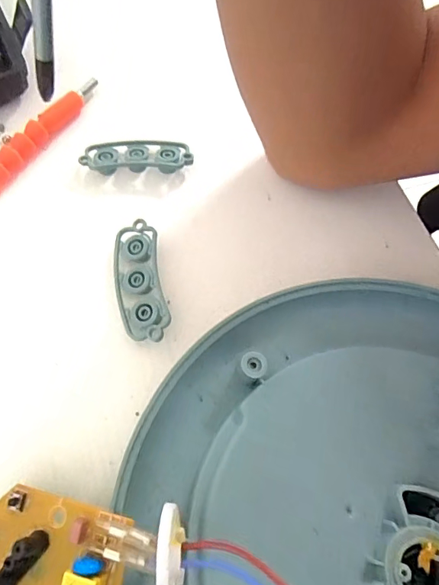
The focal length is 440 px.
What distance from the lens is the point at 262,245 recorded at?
0.274 metres

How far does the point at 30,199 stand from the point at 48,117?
58 millimetres

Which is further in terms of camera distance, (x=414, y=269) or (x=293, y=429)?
(x=414, y=269)

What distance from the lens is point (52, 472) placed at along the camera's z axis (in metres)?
0.218

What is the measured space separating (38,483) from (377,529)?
15.1 centimetres

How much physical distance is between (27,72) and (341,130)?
0.694ft

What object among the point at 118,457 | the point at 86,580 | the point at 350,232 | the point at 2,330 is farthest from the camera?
the point at 350,232

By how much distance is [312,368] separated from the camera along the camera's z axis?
0.225 metres

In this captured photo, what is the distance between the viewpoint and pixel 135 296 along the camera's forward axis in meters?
0.244

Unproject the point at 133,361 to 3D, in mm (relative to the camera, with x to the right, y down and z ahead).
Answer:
(-47, 37, 240)

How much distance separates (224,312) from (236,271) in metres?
0.028

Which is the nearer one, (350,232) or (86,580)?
(86,580)

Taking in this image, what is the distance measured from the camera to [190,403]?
8.81 inches

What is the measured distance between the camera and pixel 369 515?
20.5cm

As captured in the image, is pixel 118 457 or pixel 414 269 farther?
pixel 414 269

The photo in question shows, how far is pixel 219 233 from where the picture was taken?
0.270m

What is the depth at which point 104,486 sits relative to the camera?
8.41 inches

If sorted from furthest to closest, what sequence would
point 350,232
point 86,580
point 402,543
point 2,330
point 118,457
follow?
point 350,232 > point 2,330 > point 118,457 > point 402,543 > point 86,580

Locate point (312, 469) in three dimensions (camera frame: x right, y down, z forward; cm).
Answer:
(3.9, 7.6, 21.0)

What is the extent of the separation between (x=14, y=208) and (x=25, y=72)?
9.9 centimetres

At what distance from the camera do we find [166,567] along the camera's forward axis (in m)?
0.166

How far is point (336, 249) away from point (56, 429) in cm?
18.9

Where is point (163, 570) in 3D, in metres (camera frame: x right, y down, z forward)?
(-0.021, 0.097, 0.166)
